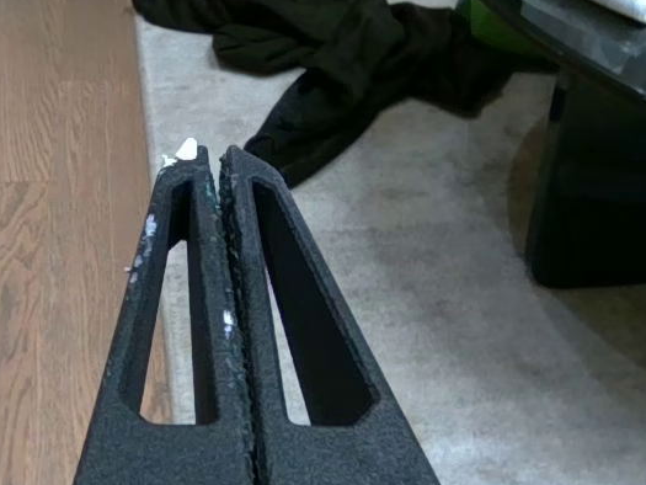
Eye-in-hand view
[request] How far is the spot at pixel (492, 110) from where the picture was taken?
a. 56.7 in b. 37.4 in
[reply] a. 56.7 in
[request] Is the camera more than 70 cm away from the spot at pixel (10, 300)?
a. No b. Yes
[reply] b. Yes
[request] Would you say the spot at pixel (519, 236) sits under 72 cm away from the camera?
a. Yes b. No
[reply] b. No
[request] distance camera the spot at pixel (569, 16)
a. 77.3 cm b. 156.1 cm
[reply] a. 77.3 cm
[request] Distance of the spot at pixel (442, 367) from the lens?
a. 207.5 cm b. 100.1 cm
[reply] b. 100.1 cm
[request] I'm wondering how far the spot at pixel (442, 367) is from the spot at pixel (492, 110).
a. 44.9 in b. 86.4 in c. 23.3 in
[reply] c. 23.3 in
